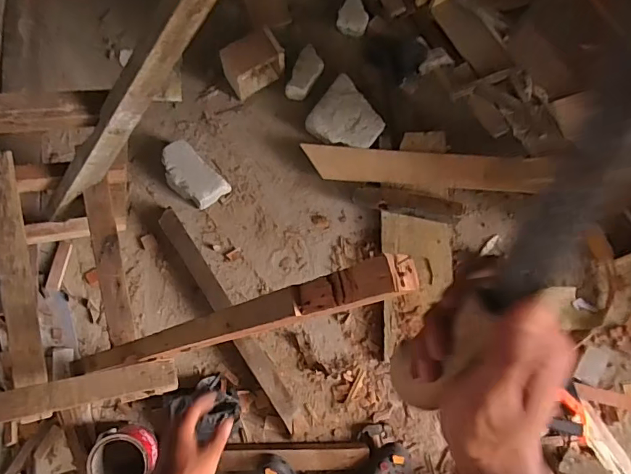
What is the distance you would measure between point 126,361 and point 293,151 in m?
0.861

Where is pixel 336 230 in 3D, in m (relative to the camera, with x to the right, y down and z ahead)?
(0.053, -0.012, 1.455)

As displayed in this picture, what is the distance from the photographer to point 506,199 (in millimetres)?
1427

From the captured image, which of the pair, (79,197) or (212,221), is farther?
(212,221)

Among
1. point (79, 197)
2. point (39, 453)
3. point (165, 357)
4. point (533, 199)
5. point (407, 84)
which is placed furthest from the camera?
point (407, 84)

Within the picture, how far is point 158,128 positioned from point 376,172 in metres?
0.689

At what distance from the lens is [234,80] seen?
4.833ft

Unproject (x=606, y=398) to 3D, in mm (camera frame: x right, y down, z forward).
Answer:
(751, 432, 1317)

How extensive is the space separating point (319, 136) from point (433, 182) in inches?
14.01

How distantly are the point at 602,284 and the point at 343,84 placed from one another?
910mm

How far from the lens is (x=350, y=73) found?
5.104ft

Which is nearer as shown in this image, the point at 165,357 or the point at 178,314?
the point at 165,357

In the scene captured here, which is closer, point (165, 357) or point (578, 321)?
point (165, 357)

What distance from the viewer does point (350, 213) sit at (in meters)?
1.456

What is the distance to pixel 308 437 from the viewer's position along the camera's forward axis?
49.11 inches

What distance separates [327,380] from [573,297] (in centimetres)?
69.9

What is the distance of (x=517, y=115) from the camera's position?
1.417 metres

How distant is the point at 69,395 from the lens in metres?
0.727

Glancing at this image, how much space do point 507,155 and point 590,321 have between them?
0.511m

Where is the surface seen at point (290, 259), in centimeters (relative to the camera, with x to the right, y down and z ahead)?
(-8.1, 7.1, 139.9)

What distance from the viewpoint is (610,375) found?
4.371 feet

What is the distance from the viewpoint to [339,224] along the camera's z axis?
145.8 cm

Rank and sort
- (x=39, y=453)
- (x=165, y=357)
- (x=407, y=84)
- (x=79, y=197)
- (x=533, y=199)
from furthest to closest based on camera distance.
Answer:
(x=407, y=84)
(x=533, y=199)
(x=39, y=453)
(x=79, y=197)
(x=165, y=357)
